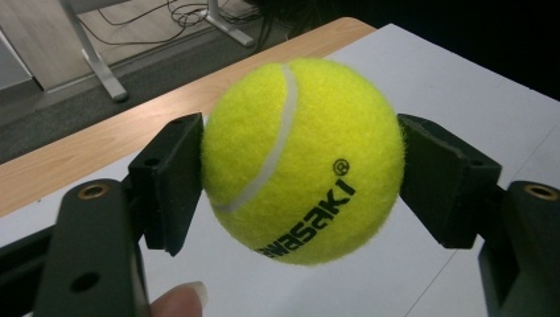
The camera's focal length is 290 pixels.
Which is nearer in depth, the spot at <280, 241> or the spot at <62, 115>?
the spot at <280, 241>
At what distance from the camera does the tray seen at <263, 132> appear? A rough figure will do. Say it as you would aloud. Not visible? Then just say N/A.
N/A
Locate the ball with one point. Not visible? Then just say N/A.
<301, 159>
